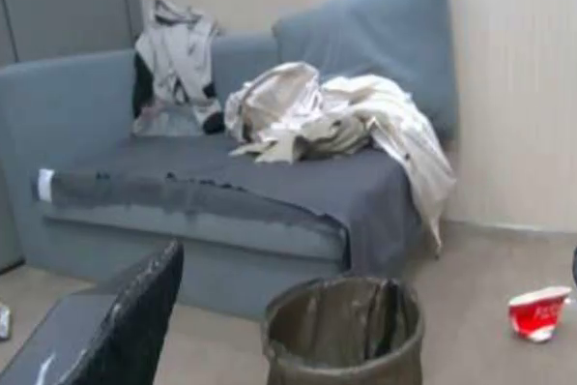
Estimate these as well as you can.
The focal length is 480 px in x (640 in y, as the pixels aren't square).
The estimated width of the crushed red cup located at (535, 310) is 5.0 inches.
